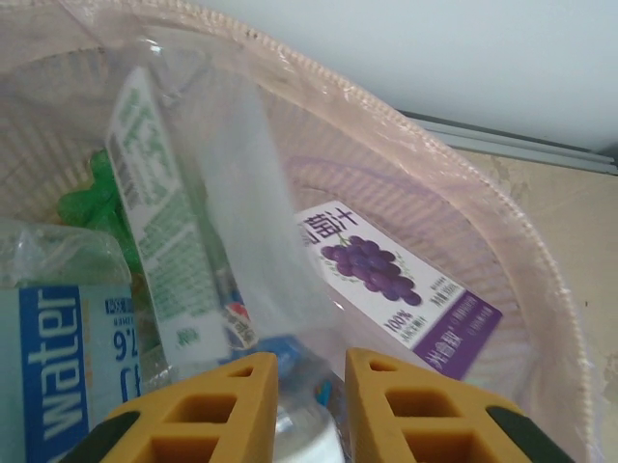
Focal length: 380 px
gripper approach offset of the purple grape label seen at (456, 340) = 38 millimetres
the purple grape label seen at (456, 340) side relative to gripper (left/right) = right
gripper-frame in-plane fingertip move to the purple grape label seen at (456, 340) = 55 millimetres right; 26 millimetres down
